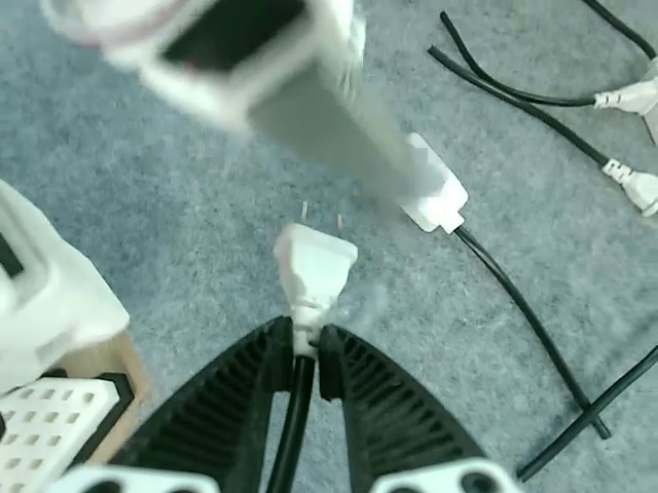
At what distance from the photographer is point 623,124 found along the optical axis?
29.9 centimetres

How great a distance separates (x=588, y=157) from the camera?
28.7 cm

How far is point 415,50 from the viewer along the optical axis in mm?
303

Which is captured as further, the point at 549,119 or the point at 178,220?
the point at 549,119

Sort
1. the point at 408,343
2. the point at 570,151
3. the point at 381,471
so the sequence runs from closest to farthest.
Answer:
the point at 381,471
the point at 408,343
the point at 570,151

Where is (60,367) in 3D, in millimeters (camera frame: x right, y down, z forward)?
(-133, 57, 221)

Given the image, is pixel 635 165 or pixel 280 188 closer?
pixel 280 188

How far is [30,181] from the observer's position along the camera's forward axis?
0.811 ft

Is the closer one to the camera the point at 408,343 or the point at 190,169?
the point at 408,343

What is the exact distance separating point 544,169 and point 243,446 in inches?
10.04

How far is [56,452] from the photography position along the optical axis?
18.1 centimetres

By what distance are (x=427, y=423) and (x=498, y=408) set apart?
0.161 meters

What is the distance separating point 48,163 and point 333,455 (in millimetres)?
213

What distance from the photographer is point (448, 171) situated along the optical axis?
0.826 feet

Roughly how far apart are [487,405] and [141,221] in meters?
0.202

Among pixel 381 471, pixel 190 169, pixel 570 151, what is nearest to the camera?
pixel 381 471

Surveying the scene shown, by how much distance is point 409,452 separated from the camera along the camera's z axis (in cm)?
8.3

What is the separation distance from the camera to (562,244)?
264mm

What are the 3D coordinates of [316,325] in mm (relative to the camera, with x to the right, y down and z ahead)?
(-7, 22, 133)

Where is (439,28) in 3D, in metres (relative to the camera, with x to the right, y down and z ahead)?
(0.066, -0.147, 0.312)

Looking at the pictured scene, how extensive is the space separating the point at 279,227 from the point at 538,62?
0.208m

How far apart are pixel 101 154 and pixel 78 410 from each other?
136mm

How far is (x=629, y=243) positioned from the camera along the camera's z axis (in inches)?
10.60
